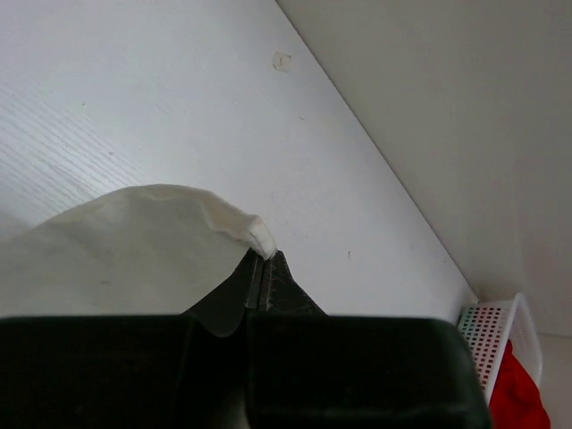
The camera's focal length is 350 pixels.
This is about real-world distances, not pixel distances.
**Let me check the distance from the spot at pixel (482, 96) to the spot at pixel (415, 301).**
It's about 35.9 centimetres.

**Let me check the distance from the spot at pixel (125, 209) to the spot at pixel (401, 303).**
It's about 47.2 centimetres.

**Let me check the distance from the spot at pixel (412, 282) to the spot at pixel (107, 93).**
It's about 53.7 centimetres.

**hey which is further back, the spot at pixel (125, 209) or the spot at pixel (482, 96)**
That would be the spot at pixel (482, 96).

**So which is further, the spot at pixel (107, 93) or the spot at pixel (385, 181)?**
I'd go with the spot at pixel (385, 181).

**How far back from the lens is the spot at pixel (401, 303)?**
58.5 centimetres from the camera.

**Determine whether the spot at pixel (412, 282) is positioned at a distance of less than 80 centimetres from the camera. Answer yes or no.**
Yes

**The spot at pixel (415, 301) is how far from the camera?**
The camera is 61.5 centimetres from the spot at pixel (415, 301).

